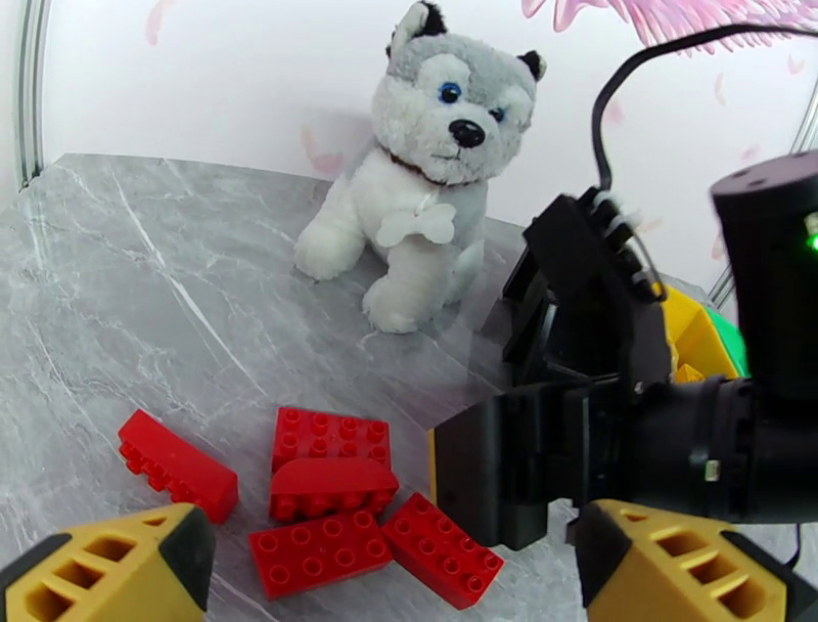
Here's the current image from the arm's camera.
xyz of the plush husky relative to the camera, in millimeters, axes x right, y down, z forward. [34, -128, 231]
